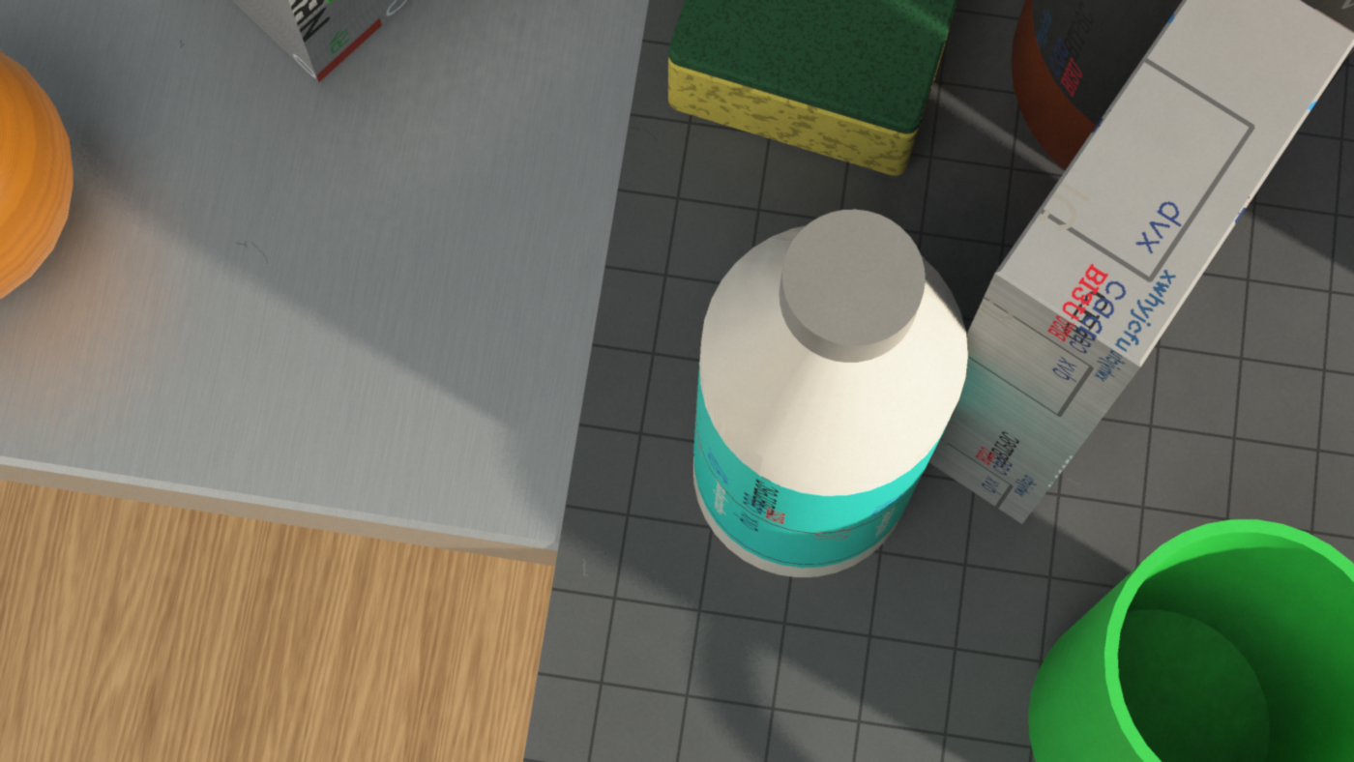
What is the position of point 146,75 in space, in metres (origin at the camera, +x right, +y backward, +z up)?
(-0.158, -0.682, 0.091)

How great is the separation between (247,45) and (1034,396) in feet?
0.904

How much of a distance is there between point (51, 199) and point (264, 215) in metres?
0.068

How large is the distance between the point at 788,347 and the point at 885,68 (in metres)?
0.166

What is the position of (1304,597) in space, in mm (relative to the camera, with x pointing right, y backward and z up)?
(155, -563, -53)

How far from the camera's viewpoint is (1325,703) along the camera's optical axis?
575 mm

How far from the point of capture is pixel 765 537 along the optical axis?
600 millimetres

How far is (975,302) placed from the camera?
664 millimetres

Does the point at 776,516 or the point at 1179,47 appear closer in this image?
the point at 1179,47

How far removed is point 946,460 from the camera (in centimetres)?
63.8

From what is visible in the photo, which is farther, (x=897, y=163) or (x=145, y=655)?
(x=145, y=655)

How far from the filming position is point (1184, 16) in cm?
50.8

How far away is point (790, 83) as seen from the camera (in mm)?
638

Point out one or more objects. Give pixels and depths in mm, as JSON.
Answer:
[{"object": "bottle", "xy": [823, 392], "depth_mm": 501}]

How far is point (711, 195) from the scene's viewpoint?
0.672 metres

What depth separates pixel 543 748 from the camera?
62.9 centimetres

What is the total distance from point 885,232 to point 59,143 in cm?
26.3

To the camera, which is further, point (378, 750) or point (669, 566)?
point (378, 750)
